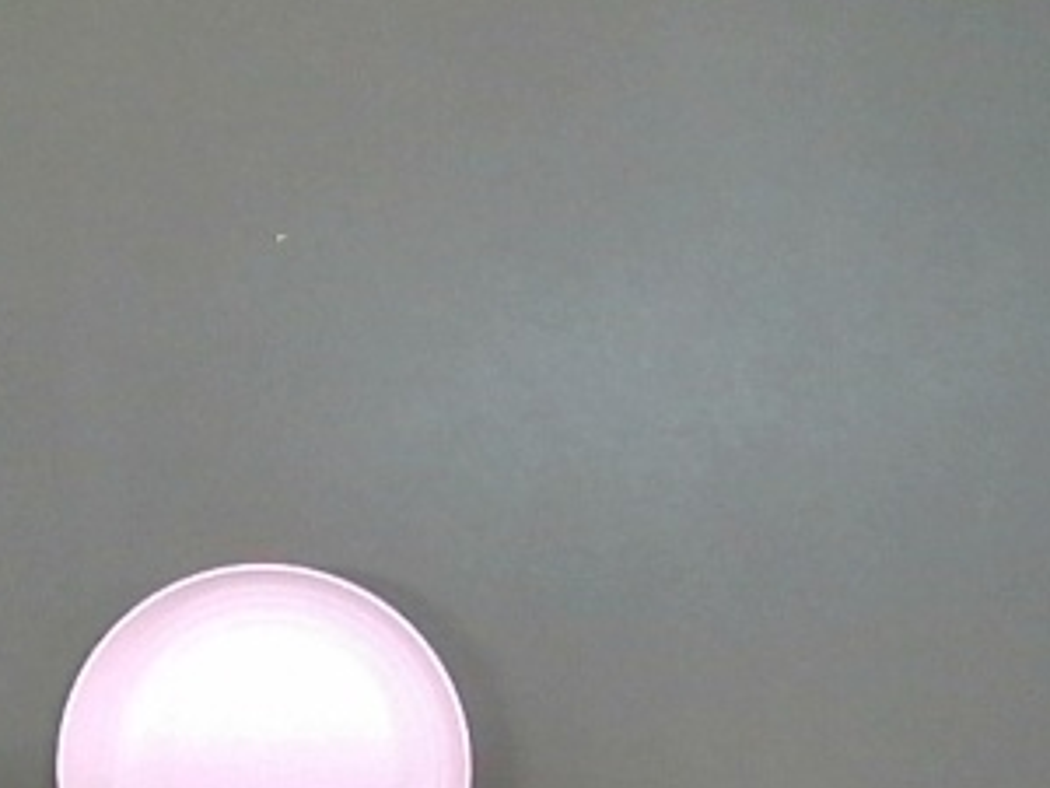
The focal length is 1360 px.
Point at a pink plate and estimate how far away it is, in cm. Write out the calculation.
Position in the image: (264, 740)
Edges: (57, 768), (470, 768)
Size in pixels = 470 - 57 = 413 px
Actual size ~ 19.8 cm
Depth = focal length * actual size / size in pixels = 1360 * 19.8 / 413 = 65.2 cm
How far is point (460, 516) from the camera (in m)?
0.666
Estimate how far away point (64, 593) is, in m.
0.665
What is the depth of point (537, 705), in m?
0.670
